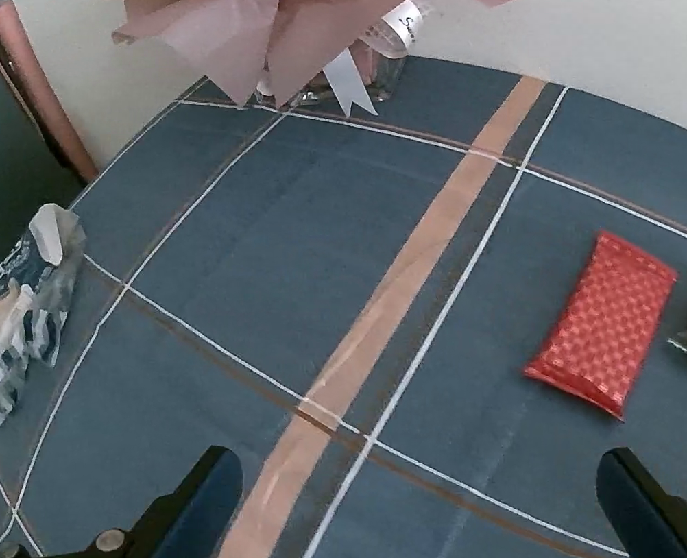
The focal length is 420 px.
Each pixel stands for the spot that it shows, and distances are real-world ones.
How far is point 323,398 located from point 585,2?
39.3 centimetres

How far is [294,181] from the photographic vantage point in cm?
33.2

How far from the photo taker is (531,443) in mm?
182

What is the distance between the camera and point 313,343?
0.24 m

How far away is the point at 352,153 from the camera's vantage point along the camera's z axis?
0.34 m

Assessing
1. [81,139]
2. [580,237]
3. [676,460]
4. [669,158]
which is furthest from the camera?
[81,139]

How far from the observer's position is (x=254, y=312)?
0.27 m

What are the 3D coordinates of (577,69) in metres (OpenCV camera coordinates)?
(0.215, -0.215, 0.328)

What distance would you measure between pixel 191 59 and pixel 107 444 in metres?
0.26

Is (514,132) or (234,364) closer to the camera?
(234,364)

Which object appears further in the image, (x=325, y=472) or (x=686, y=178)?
(x=686, y=178)

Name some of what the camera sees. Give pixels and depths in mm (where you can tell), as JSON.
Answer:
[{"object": "red snack packet", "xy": [598, 323], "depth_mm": 198}, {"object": "opened blue-white wrapper", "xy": [21, 304]}]

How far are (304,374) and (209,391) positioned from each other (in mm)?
62

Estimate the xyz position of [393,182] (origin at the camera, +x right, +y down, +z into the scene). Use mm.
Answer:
(36, -72, 306)

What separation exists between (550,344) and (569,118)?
0.771 feet

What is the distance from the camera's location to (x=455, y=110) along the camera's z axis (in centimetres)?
34.7

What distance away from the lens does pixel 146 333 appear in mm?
280

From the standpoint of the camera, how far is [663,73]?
0.27 meters
